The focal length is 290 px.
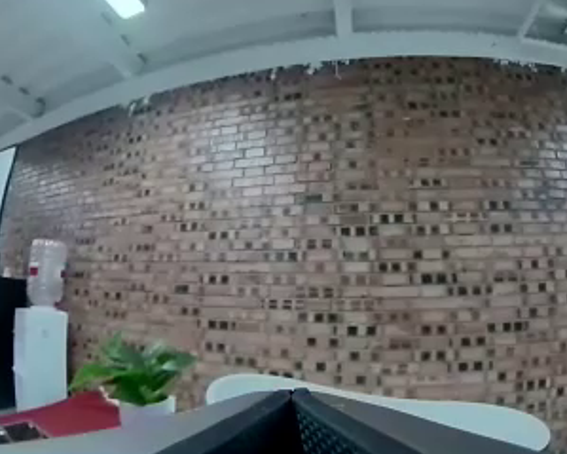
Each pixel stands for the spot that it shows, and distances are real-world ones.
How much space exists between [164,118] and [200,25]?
88.5 cm

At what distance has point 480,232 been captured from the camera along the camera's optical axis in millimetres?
1405

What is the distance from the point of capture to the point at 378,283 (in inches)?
57.70

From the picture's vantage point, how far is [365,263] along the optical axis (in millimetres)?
1508

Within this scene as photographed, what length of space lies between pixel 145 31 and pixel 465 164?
274.5 cm

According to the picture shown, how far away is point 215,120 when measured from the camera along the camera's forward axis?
6.579ft

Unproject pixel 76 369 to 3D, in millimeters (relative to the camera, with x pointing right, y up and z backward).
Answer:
(-1625, -1089, -1807)

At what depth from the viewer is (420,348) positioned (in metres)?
1.340

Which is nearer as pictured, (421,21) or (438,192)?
(438,192)

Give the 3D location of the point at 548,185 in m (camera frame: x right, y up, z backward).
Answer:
(1.622, 0.278, -1.368)

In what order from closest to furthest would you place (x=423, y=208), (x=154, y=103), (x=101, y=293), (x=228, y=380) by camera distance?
(x=228, y=380) → (x=423, y=208) → (x=101, y=293) → (x=154, y=103)

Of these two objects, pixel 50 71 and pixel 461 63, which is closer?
pixel 461 63

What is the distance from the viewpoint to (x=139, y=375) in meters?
0.468

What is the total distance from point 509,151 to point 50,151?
3.977 metres

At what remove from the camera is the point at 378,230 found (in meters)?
1.533

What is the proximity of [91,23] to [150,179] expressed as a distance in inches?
59.06

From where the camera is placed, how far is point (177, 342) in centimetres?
166.5

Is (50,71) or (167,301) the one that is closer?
(167,301)

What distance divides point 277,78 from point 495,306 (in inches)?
80.16

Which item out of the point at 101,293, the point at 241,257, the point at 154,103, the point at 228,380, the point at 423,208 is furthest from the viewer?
the point at 154,103

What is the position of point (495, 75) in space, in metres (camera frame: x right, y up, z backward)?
(1.487, 1.094, -1.620)

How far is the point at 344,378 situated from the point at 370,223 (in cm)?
86.5

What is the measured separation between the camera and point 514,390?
1.159 meters
